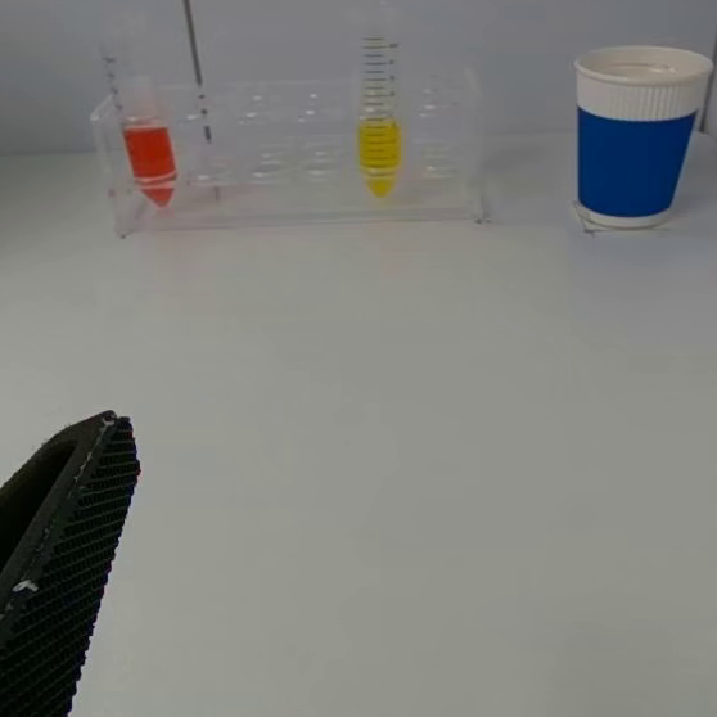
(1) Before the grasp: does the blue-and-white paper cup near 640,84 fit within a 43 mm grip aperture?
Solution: no
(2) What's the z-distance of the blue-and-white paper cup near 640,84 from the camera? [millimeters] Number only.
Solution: 454
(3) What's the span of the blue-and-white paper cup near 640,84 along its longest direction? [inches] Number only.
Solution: 4.2
